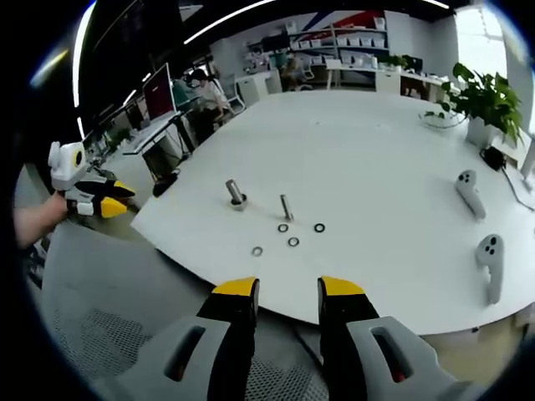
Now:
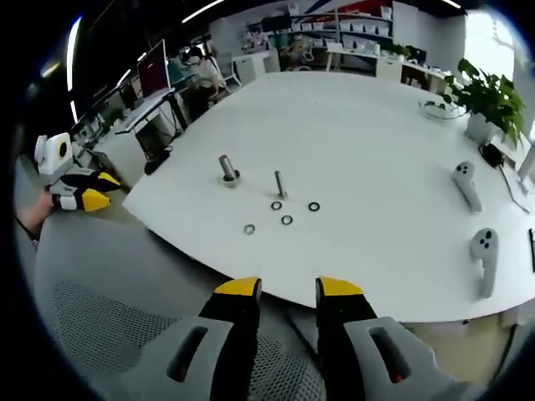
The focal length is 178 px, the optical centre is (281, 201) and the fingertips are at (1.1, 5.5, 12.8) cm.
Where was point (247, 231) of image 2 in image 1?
[255, 253]
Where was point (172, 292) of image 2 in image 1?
[182, 311]
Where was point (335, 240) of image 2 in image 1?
[340, 258]
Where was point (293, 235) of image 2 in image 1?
[300, 256]
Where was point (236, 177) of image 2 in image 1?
[243, 201]
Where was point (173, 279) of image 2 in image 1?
[183, 298]
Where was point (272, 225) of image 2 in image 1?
[279, 247]
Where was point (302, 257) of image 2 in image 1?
[308, 277]
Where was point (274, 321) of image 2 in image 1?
[284, 338]
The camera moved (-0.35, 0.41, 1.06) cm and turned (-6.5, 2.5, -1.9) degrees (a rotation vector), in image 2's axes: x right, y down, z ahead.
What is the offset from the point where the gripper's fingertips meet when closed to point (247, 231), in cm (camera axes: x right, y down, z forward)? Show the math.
Same point in image 1: (255, 253)
Lens distortion: small
Without the rotation = (255, 253) rotated by (6.5, -2.5, 1.9) degrees = (246, 231)
Disparity in x = 246 - 247 = -1 px, too small to triangulate
Estimated depth ≈ 28.2 cm
Right of the camera = (x - centre x) × depth / focal length = (247 - 281) × 28.2 / 178 = -5.4 cm
Down from the camera = (y - centre y) × depth / focal length = (231 - 201) × 28.2 / 178 = 4.8 cm
From the fingertips = (right, down, depth) - fingertips = (-5.4, 4.8, 28.2) - (1.1, 5.5, 12.8) = (-6.5, -0.7, 15.4) cm
Would the fingertips close on that exact spot? no
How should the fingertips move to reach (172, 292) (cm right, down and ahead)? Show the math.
Same point in image 1: (182, 311)
Lens distortion: too large to triangulate
Estimated depth ≈ 23.3 cm
Right of the camera ≈ -18.6 cm
Down from the camera ≈ 15.7 cm
From the fingertips = (right, down, depth) - fingertips = (-18.6, 15.7, 23.3) - (1.1, 5.5, 12.8) = (-19.7, 10.2, 10.5) cm
Would the fingertips close on that exact spot? no
